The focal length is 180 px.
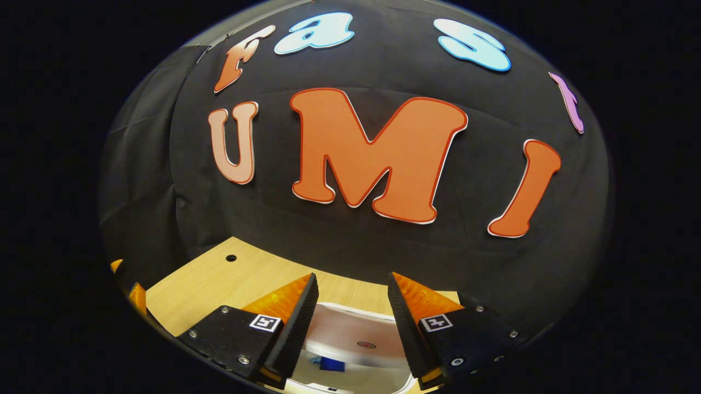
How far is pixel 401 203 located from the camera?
1.119ft

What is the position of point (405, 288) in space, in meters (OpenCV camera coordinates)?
(0.040, 0.073, 0.112)

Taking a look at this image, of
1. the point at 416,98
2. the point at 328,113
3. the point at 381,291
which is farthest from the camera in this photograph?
the point at 381,291

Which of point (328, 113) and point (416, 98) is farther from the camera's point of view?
point (328, 113)

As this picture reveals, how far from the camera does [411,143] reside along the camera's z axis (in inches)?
10.77

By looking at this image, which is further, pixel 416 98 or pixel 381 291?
pixel 381 291

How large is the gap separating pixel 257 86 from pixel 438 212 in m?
0.55

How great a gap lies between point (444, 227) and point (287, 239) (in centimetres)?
47.8

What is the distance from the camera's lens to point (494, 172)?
0.833 feet

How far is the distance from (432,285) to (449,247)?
0.21 metres

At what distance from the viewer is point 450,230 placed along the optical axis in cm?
35.2

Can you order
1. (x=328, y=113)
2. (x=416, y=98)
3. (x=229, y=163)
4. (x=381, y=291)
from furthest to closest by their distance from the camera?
(x=381, y=291) → (x=229, y=163) → (x=328, y=113) → (x=416, y=98)

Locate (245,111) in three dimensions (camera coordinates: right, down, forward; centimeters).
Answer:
(-27.3, -26.5, 32.9)

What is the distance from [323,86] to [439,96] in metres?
0.22

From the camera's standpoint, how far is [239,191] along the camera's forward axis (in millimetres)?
499

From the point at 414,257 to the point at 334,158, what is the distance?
0.34 meters

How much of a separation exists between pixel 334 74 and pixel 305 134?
15.5cm

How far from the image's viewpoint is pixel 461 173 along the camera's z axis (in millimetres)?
280

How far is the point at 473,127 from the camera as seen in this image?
0.745 feet

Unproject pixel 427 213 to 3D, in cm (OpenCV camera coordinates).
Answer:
(15.6, 2.5, 33.6)

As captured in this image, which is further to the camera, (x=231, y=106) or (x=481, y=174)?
(x=231, y=106)

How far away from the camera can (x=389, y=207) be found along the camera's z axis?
355 millimetres

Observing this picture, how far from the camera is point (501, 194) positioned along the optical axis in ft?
0.88
